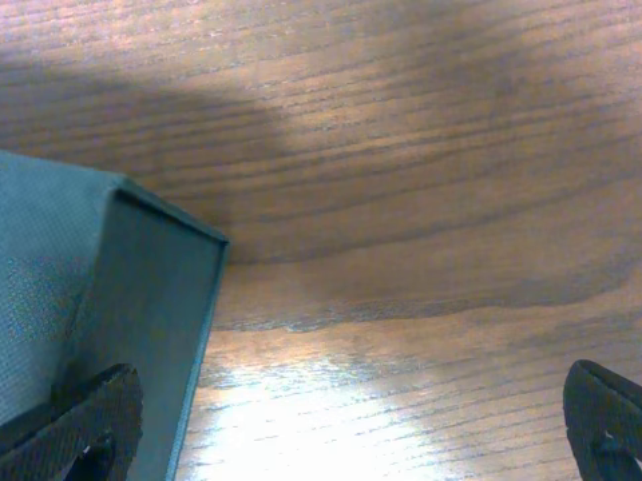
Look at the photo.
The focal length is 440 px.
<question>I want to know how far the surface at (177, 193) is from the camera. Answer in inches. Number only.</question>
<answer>6.9</answer>
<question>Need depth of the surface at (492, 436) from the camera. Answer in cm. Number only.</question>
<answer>15.1</answer>
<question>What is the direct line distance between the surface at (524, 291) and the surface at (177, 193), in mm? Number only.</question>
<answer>139</answer>
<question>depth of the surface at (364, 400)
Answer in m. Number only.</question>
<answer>0.156</answer>
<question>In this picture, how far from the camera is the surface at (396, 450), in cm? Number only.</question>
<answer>15.3</answer>
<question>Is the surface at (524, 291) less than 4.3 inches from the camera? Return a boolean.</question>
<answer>false</answer>
